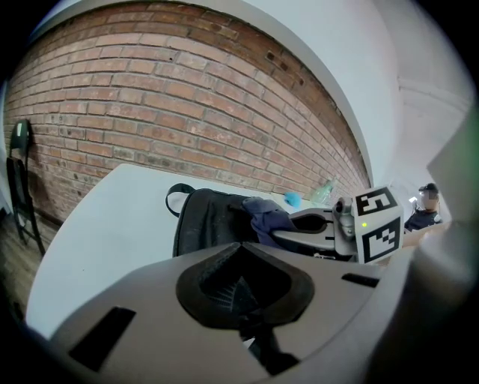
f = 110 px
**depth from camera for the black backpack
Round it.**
19 centimeters

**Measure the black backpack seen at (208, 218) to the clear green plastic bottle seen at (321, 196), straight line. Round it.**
97 centimeters

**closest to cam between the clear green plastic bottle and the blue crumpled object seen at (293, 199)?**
The blue crumpled object

